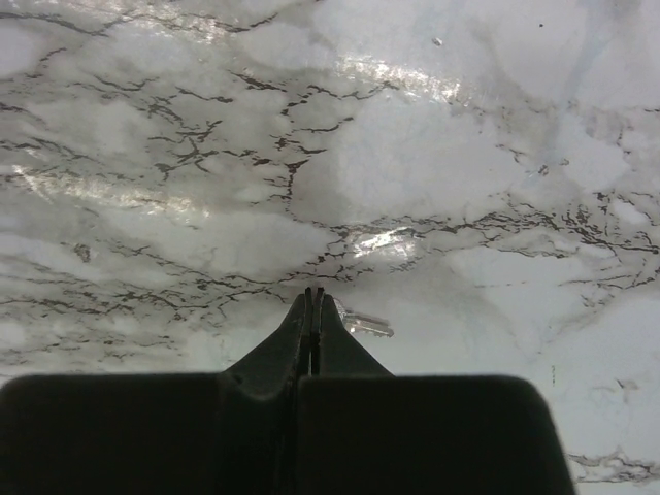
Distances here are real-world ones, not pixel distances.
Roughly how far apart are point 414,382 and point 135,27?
126 millimetres

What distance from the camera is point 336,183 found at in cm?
13.8

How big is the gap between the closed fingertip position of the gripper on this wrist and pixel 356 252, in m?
0.024

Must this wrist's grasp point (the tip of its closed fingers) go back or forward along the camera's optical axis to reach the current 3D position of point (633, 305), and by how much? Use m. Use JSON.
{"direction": "forward", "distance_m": 0.025}

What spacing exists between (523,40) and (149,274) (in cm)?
14.8

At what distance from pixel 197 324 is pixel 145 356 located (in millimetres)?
26

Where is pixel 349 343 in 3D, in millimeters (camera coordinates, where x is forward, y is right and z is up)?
(96, 4, -22)

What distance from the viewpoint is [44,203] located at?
0.431 feet

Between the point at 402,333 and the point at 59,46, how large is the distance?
15.1 cm

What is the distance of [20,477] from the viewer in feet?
0.097

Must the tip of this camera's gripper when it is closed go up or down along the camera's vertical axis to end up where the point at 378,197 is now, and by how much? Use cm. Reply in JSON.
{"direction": "up", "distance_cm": 3.8}

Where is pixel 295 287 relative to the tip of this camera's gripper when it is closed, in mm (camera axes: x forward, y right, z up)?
(4, -8, 5)

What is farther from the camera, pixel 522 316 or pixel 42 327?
pixel 522 316

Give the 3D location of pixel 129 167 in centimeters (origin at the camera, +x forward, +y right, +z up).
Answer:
(12.9, -6.5, 2.6)

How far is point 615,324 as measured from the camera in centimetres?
17.7

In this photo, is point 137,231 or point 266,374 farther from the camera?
point 137,231

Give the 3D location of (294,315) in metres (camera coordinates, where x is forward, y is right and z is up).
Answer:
(0.119, -0.011, -0.019)

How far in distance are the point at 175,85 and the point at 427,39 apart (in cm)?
7.8

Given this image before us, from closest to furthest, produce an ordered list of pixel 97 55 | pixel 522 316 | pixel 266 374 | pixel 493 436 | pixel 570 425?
pixel 493 436 < pixel 266 374 < pixel 97 55 < pixel 522 316 < pixel 570 425

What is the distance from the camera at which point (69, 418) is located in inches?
1.26

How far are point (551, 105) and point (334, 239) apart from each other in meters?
0.086

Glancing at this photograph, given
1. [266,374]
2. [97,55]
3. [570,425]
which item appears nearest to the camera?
[266,374]

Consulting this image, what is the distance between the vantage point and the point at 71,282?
5.65 inches

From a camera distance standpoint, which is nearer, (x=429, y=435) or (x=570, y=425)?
(x=429, y=435)

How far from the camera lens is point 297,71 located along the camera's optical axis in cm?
12.3

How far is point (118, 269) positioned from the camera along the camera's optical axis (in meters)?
0.143

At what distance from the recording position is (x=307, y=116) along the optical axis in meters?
0.129
